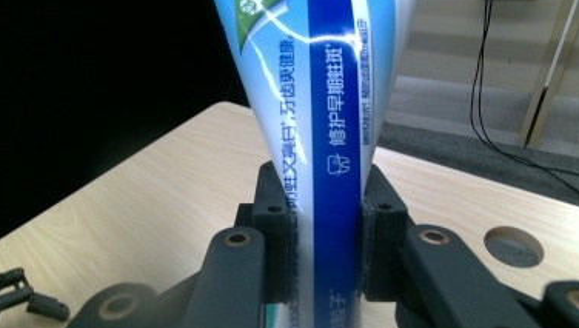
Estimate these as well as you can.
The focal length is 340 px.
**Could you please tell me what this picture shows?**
A black robotic gripper is holding a blue and white tube with Chinese writing on it above a light wooden table.

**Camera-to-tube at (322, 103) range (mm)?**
77 millimeters.

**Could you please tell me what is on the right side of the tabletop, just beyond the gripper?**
It is a round hole in the tabletop.

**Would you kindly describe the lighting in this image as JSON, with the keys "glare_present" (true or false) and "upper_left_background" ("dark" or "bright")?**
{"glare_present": true, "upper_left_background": "dark"}

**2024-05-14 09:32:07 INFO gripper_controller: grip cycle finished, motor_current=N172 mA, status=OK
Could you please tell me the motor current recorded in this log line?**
The recorded motor current is N172 mA.

